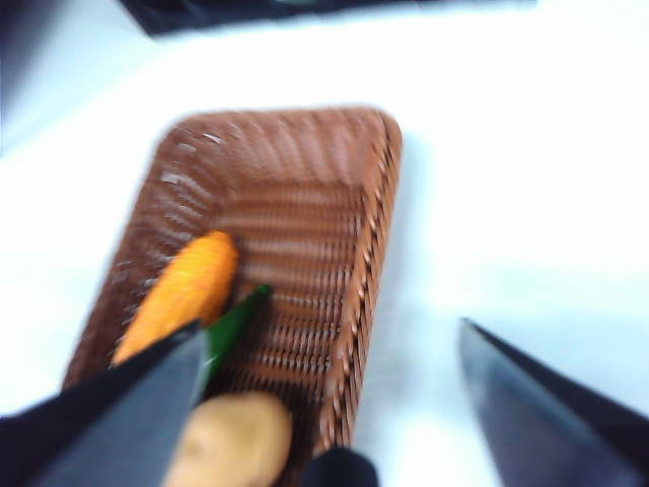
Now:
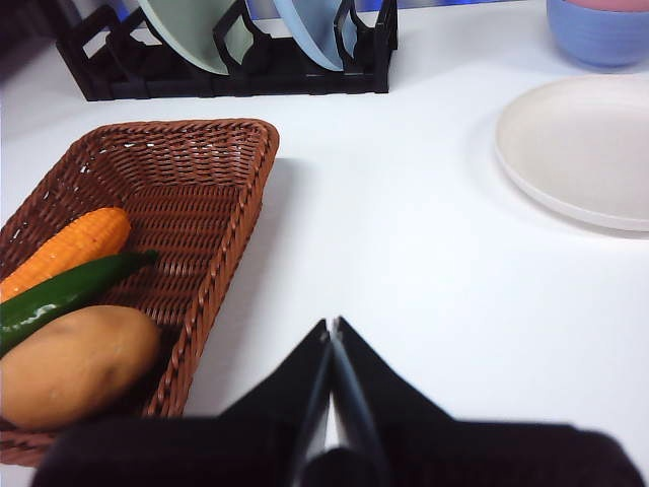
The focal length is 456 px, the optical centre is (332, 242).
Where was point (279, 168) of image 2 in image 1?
hidden
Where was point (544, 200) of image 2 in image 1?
out of view
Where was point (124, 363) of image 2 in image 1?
[267, 485]
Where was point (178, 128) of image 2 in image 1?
[272, 120]
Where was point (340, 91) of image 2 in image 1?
[463, 8]
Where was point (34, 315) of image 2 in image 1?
hidden
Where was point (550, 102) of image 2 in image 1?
out of view
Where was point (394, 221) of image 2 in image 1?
[557, 233]
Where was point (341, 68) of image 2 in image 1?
out of view
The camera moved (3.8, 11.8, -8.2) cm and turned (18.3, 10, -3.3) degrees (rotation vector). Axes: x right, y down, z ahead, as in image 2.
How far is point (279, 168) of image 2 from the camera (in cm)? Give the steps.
In image 1: hidden, so can't triangulate
Estimated depth ≈ 46.3 cm
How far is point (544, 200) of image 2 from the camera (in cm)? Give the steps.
In image 1: out of view, so can't triangulate
Estimated depth ≈ 35.5 cm
